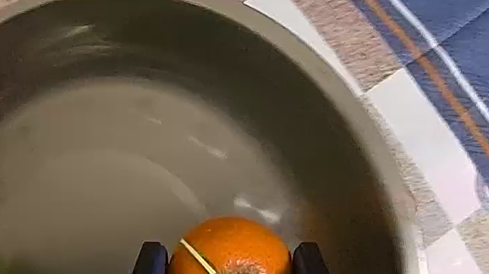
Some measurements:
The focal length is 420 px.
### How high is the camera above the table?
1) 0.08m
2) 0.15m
2) 0.15m

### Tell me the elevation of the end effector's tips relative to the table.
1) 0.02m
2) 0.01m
1) 0.02m

